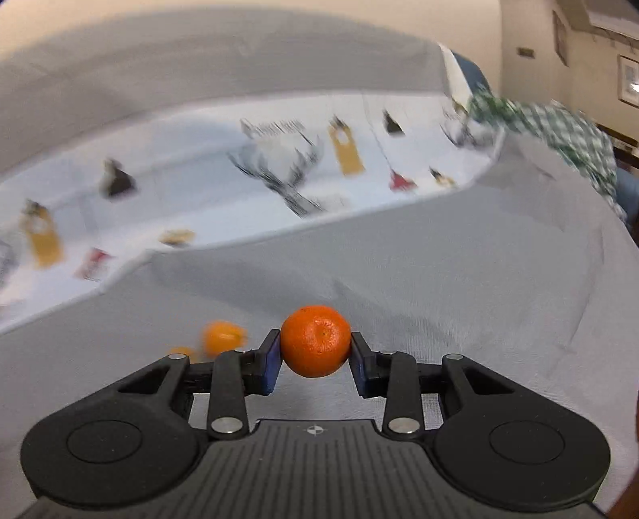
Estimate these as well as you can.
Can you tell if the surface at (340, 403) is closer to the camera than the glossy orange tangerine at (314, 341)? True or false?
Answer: False.
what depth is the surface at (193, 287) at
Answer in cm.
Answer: 31.0
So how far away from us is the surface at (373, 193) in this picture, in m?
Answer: 0.583
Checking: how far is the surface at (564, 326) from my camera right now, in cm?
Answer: 24.0
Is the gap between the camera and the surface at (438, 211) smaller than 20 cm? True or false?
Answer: False.
